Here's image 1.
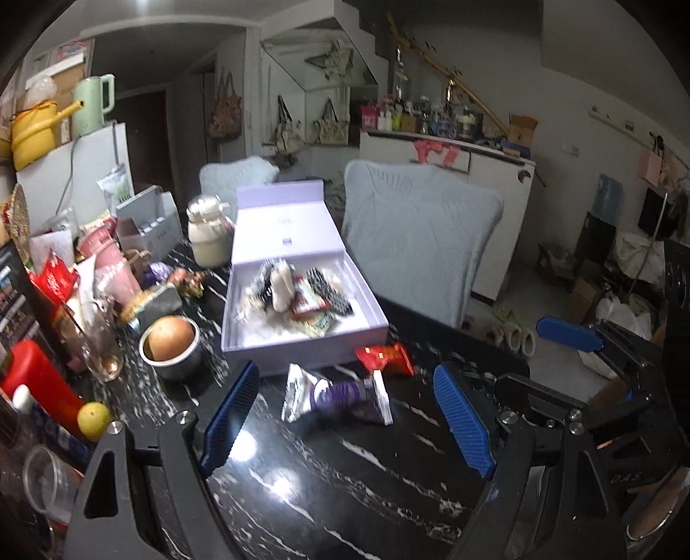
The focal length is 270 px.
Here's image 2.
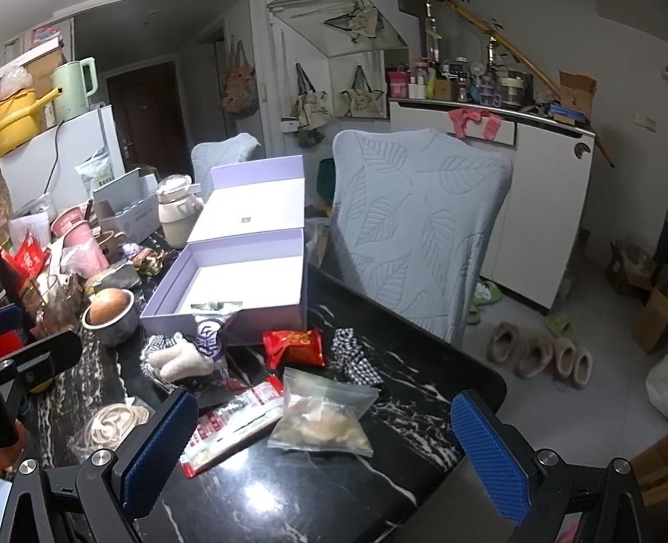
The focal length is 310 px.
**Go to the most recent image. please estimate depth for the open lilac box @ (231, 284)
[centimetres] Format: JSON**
{"answer_cm": 50.0}

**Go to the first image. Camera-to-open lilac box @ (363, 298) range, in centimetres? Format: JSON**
{"answer_cm": 43.6}

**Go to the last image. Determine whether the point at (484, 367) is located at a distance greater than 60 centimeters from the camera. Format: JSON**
{"answer": false}

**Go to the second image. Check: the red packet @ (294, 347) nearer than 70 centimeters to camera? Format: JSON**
{"answer": true}

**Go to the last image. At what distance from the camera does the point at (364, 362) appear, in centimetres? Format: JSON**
{"answer_cm": 31.7}

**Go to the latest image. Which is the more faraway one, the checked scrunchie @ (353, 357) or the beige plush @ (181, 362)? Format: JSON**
{"answer": "checked scrunchie"}

